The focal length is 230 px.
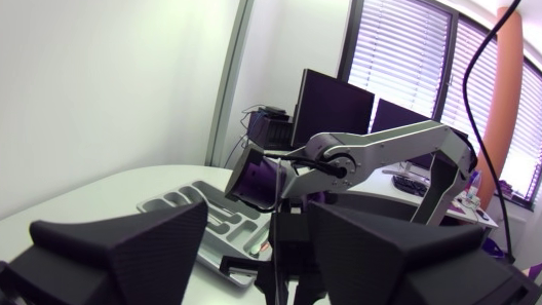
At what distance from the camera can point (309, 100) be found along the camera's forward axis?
1.28 m

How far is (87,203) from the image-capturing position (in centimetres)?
53.1

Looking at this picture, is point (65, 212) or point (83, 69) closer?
point (65, 212)

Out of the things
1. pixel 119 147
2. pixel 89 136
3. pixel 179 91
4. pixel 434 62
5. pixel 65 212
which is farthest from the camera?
pixel 434 62

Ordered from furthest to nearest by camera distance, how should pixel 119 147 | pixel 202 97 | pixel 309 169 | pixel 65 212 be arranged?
pixel 202 97 → pixel 119 147 → pixel 65 212 → pixel 309 169

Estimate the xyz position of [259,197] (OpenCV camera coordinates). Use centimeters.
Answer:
(-1.2, 4.8, 24.3)

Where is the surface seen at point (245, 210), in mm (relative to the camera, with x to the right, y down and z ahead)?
(-79, 184, 725)

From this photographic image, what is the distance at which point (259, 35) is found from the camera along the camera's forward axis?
1688 mm

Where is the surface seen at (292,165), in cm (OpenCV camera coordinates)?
(2.4, 1.5, 26.1)

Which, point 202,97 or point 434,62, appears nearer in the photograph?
point 202,97

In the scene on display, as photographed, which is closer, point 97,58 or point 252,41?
point 97,58

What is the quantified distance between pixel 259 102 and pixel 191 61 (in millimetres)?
1175

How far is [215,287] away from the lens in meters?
0.44

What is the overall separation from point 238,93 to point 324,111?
67.1cm

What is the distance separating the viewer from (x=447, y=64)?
5.915 ft

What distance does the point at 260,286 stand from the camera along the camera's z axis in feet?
0.66

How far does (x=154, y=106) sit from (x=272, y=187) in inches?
33.04

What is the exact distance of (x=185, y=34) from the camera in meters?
0.90

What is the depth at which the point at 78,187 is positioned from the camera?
59.4cm

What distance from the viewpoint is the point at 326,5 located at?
6.262 ft

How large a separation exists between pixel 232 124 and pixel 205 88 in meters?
0.50

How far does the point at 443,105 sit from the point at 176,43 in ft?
8.06

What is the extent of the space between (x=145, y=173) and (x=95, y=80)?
1.343 feet
